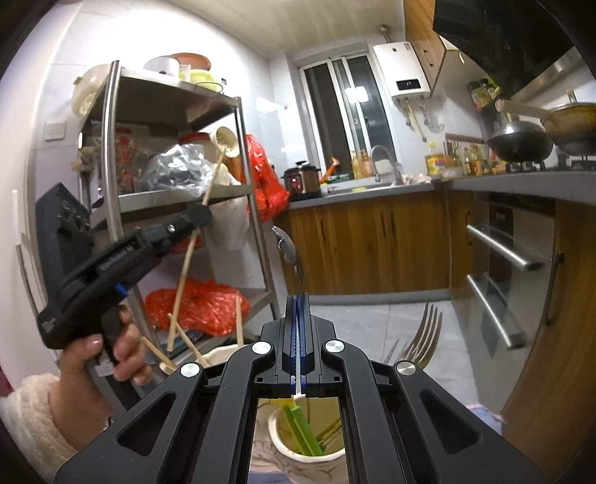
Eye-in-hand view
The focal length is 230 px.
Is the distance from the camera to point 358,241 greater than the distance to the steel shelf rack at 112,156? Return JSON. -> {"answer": true}
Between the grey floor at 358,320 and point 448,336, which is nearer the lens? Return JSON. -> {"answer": "point 448,336"}
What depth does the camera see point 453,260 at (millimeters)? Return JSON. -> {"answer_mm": 1145}
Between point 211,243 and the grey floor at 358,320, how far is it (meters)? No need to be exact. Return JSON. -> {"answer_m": 1.00}
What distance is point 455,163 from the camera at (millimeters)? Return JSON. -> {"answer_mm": 1320}
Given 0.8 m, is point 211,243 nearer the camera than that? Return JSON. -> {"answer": false}
